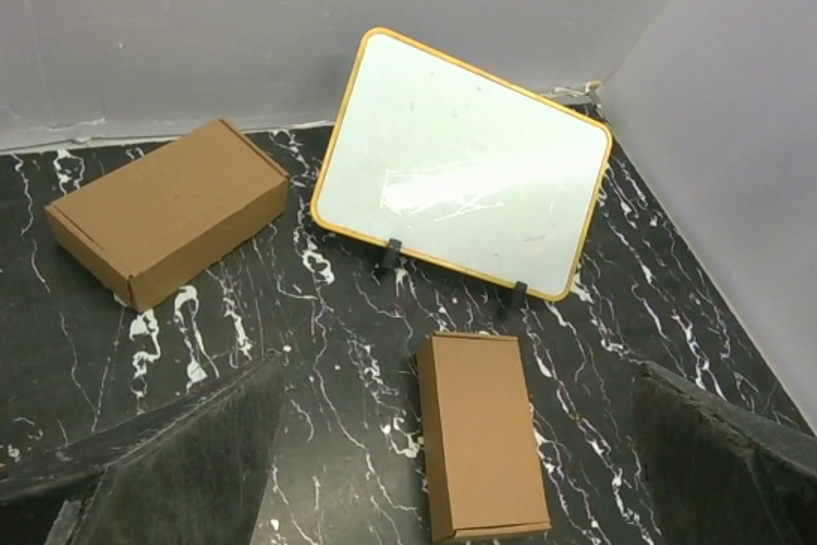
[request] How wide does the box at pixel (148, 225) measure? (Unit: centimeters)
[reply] That'd be about 11.2 cm.
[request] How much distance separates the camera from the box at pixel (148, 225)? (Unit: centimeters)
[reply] Estimated at 49.0 cm.
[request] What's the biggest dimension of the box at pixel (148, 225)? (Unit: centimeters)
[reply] 18.8 cm end to end.
